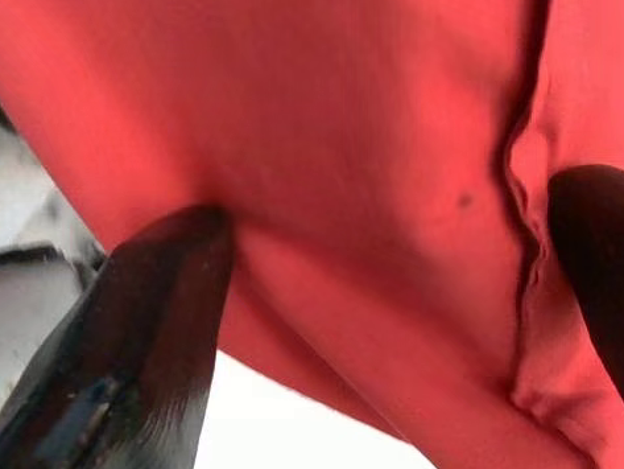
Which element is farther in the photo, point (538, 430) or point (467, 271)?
point (538, 430)

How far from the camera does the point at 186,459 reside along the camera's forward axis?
7.2 centimetres

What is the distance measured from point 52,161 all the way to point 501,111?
0.077 m

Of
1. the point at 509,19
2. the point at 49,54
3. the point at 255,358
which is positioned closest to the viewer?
the point at 509,19

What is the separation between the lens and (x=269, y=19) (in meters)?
0.070

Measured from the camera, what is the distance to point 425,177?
2.85 inches

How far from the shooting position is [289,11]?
0.068 metres

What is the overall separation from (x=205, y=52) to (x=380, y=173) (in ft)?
0.106

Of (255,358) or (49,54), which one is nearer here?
(49,54)

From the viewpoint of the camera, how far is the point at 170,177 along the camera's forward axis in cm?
9.4

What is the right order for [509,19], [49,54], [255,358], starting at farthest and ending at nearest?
[255,358] > [49,54] > [509,19]

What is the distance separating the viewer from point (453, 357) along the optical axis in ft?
0.322

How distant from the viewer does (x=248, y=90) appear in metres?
0.079

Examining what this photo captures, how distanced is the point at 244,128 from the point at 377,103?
0.077 ft

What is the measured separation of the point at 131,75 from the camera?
8.7 centimetres

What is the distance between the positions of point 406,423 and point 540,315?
0.121 ft

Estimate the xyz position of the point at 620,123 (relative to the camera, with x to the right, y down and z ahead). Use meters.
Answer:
(0.055, -0.020, 0.091)

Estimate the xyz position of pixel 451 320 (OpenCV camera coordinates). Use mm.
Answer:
(24, 15, 91)

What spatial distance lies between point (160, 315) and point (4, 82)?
56mm

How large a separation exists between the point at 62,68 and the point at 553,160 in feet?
0.266

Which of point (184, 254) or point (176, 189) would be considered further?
point (176, 189)

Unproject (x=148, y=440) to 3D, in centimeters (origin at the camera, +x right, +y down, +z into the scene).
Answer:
(-1.8, 2.3, 6.0)

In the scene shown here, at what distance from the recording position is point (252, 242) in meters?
0.093
